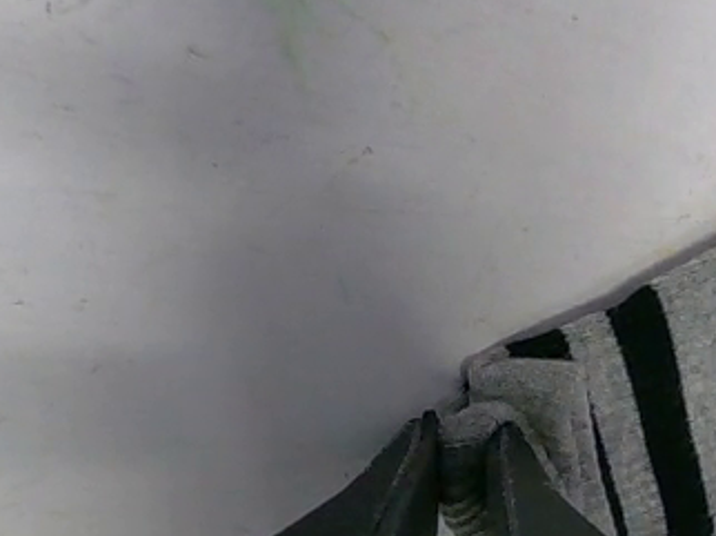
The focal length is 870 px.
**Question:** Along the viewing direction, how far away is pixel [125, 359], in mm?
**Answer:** Estimated at 126 mm.

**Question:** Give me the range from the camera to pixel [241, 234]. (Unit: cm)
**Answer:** The depth is 12.5 cm.

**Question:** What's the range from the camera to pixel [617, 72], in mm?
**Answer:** Around 137 mm.

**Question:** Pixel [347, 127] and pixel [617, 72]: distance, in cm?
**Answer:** Somewhere around 4.5 cm.

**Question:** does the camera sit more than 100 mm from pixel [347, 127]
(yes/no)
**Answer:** Yes.

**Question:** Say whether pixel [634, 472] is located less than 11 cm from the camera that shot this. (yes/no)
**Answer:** No.

